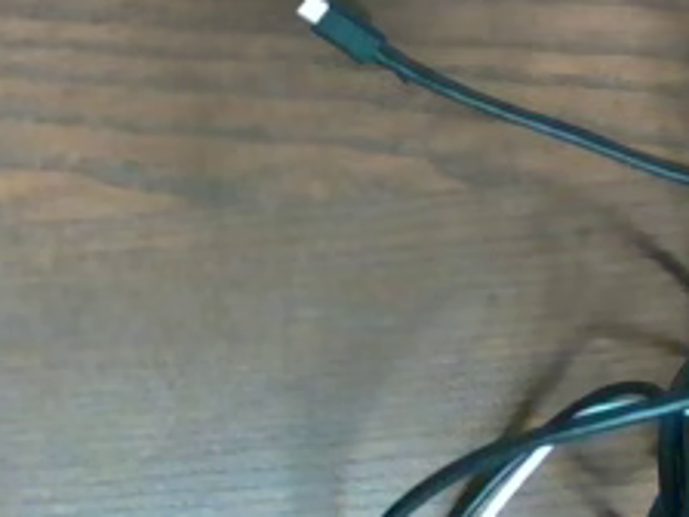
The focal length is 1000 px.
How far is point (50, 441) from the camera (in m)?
0.294
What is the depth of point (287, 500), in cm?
30.1
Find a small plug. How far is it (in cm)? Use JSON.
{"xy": [330, 20], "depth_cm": 31.6}
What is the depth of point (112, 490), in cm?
29.5
